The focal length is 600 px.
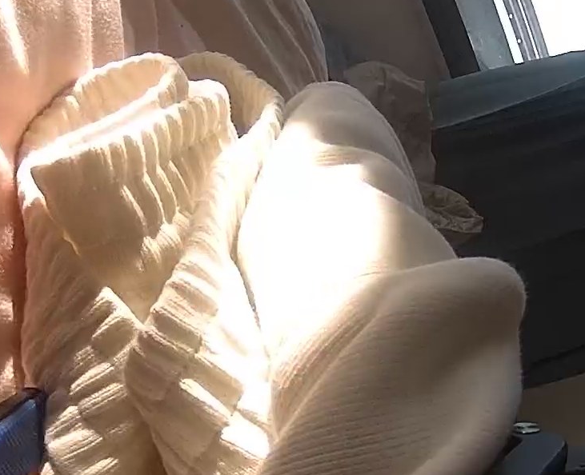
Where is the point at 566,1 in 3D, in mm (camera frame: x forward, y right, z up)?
(1682, 897, 753)

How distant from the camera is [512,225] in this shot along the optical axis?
1.842m

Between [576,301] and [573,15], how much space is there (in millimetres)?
989

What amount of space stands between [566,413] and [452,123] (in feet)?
3.979

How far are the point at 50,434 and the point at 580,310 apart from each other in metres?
2.208

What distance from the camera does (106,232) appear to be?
13.6cm

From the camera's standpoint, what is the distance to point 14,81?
146 mm

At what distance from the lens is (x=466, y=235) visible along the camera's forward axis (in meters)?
1.417

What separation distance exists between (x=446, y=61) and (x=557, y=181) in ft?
1.664

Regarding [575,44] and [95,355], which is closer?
[95,355]

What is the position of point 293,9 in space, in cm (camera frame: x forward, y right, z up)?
(46.5, 0.3, 18.5)

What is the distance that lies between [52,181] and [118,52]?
100mm

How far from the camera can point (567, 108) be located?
161.7 cm

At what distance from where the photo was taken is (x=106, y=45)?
0.675ft

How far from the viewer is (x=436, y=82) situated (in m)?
1.715

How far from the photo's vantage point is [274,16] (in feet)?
1.400

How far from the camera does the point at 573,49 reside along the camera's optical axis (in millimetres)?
1735

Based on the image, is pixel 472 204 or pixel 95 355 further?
pixel 472 204

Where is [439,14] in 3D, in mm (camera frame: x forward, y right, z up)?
(1679, 451, 663)

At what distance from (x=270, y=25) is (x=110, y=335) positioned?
1.122 ft
